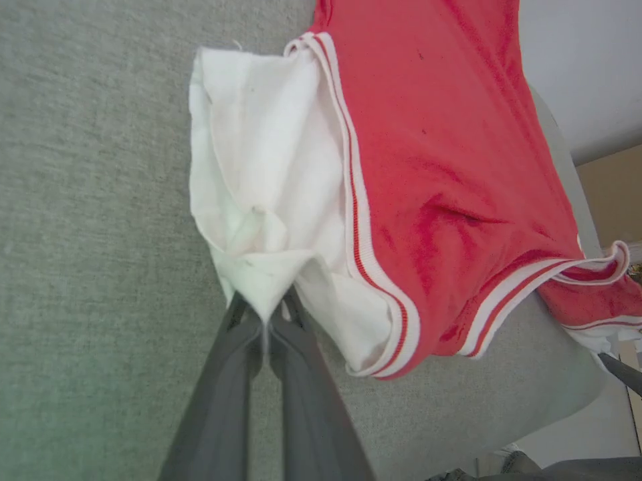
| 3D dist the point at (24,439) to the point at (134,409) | 2.8 cm. |
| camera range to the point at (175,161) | 11.0 cm. |
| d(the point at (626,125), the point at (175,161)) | 118.5 cm. |
